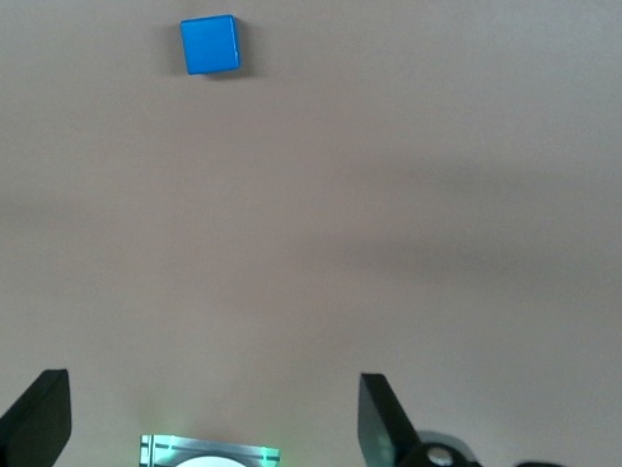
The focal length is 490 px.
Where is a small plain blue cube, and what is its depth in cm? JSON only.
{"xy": [207, 37], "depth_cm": 46.0}
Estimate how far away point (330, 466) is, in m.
0.685
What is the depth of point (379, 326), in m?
0.610
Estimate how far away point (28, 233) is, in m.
0.575
